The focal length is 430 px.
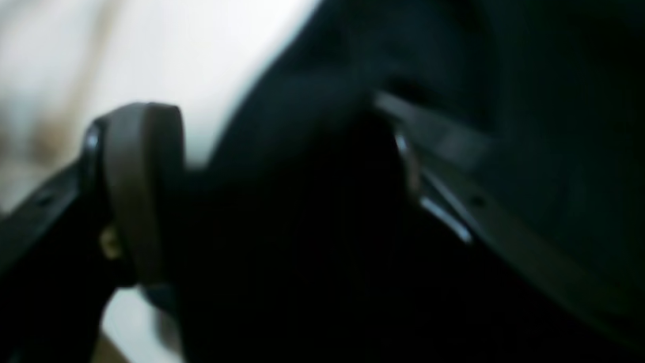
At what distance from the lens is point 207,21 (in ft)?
0.82

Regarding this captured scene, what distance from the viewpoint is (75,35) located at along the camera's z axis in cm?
26.6

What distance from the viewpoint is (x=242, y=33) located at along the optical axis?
9.55 inches

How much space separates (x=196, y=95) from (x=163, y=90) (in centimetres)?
2.2

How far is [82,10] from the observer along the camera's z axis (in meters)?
0.27

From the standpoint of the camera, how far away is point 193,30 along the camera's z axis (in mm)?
250

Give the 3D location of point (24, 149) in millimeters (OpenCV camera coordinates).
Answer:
(-190, -20, 253)

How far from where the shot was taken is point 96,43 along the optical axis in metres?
0.26

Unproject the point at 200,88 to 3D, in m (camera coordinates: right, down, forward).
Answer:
(-0.070, -0.053, 0.239)

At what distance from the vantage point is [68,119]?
25.2 centimetres

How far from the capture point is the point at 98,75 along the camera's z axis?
10.04 inches

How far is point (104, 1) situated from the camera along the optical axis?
26.8 centimetres

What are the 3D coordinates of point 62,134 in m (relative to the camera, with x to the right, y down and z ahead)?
(-0.162, -0.029, 0.250)
